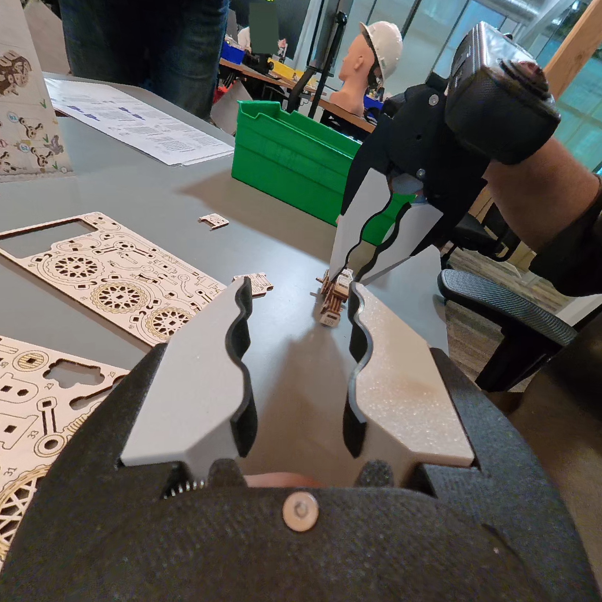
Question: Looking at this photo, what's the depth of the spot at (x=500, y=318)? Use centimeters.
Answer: 38.0 cm

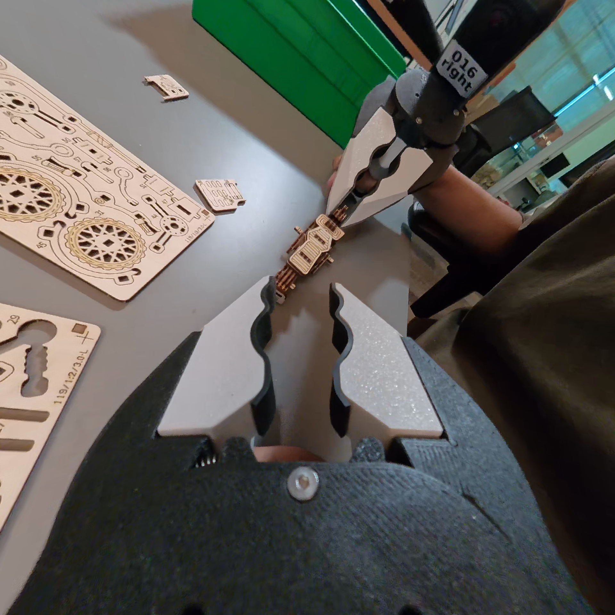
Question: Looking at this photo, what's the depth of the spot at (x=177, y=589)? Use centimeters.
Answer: 3.8 cm

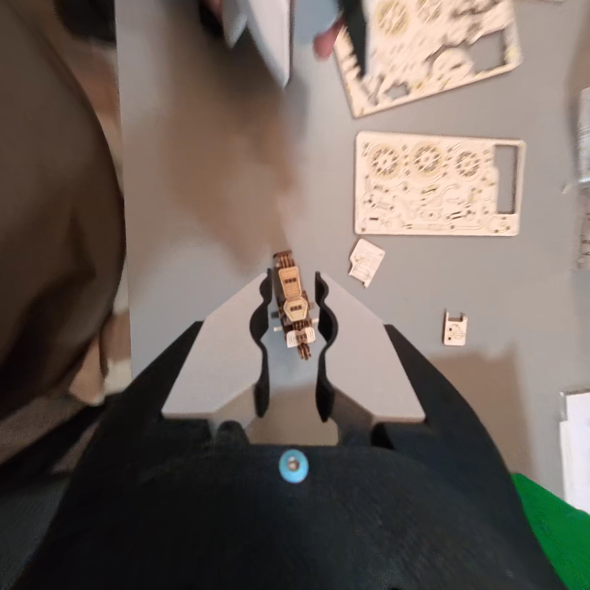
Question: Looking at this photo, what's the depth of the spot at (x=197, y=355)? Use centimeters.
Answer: 7.9 cm

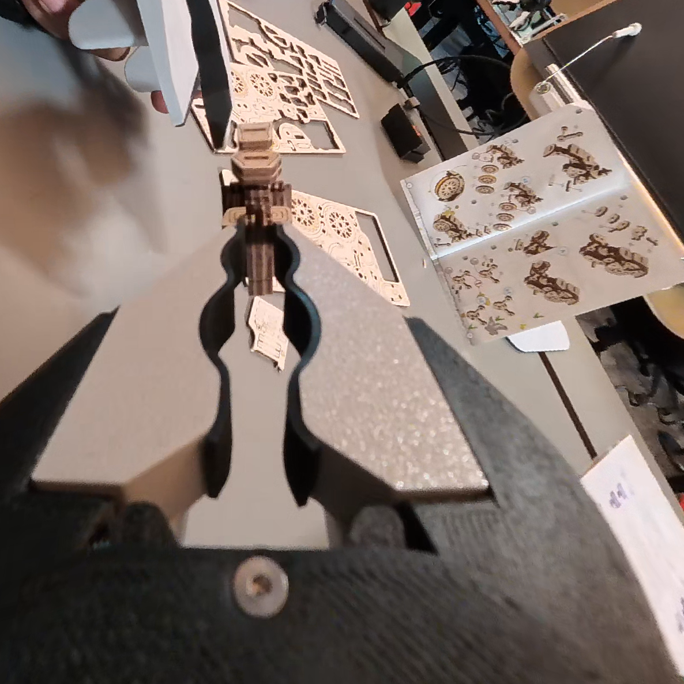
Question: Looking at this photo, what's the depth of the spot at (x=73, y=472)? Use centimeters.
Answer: 6.3 cm

